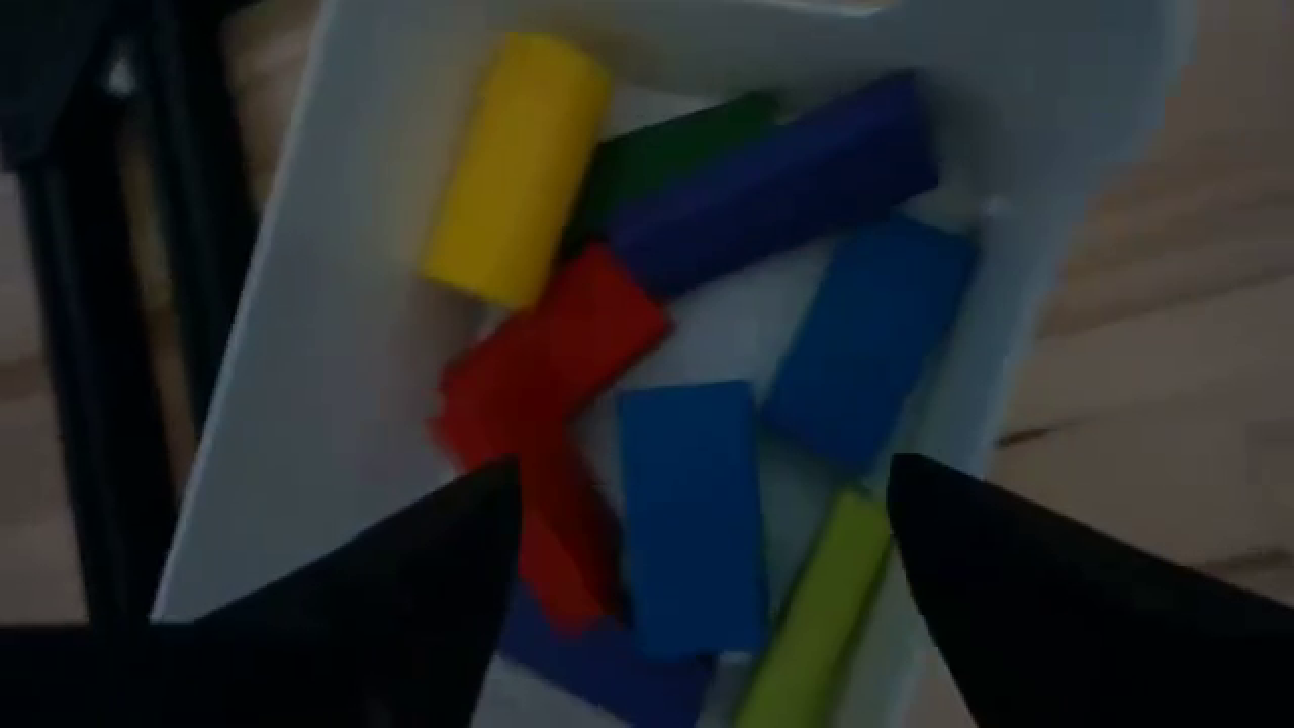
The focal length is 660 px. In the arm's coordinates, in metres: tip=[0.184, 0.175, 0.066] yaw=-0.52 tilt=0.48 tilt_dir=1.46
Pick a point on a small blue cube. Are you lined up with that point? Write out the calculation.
Small blue cube: pixel (694, 518)
Spot straight below the gripper: (728, 473)
Offset right in the picture ~ -0.008 m
Offset up in the picture ~ -0.009 m
Picture right, in the arm's axes = (cos(yaw), sin(yaw)) = (cos(-0.52), sin(-0.52)) = (0.868, -0.497)
Picture up, in the arm's axes = (-sin(yaw), cos(yaw)) = (0.497, 0.868)
Move = offset right * picture right + offset up * picture up = -0.008 * (0.868, -0.497) + (-0.009) * (0.497, 0.868) = (-0.011, -0.004) m
Goal = tip + move = (0.184, 0.175) + (-0.011, -0.004) = (0.173, 0.171) m
Length of the move = sqrt((-0.011)**2 + (-0.004)**2) = 0.012 m
Lined up (within 0.02 m)? 0.012 < 0.02, so yes
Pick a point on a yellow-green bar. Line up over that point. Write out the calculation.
Yellow-green bar: pixel (793, 688)
Spot straight below the gripper: (728, 473)
Offset right in the picture ~ 0.011 m
Offset up in the picture ~ -0.052 m
Picture right, in the arm's axes = (cos(yaw), sin(yaw)) = (cos(-0.52), sin(-0.52)) = (0.868, -0.497)
Picture up, in the arm's axes = (-sin(yaw), cos(yaw)) = (0.497, 0.868)
Move = offset right * picture right + offset up * picture up = 0.011 * (0.868, -0.497) + (-0.052) * (0.497, 0.868) = (-0.016, -0.051) m
Goal = tip + move = (0.184, 0.175) + (-0.016, -0.051) = (0.168, 0.124) m
Length of the move = sqrt((-0.016)**2 + (-0.051)**2) = 0.053 m
Already lined up (within 0.02 m)? 0.053 >= 0.02, so no
